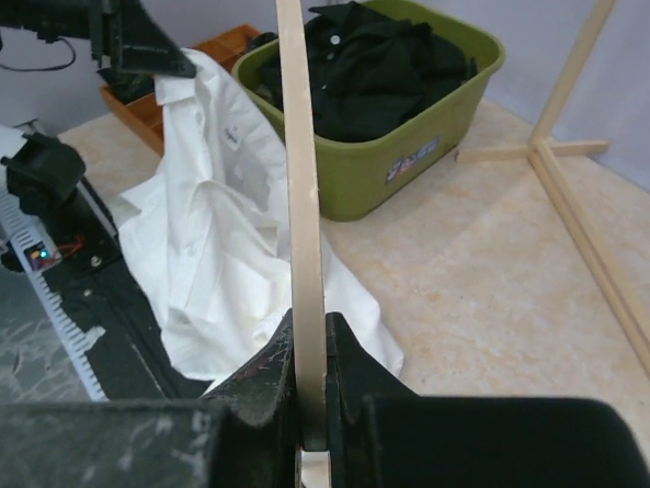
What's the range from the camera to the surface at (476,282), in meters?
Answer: Roughly 0.598 meters.
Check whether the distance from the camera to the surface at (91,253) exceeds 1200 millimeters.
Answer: No
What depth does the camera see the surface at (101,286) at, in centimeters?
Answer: Somewhere near 58.8 centimeters.
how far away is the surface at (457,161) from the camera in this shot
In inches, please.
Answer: 29.3 inches, roughly.
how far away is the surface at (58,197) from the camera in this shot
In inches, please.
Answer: About 21.6 inches from the camera.
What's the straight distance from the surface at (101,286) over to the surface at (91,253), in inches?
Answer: I'd say 2.4 inches.
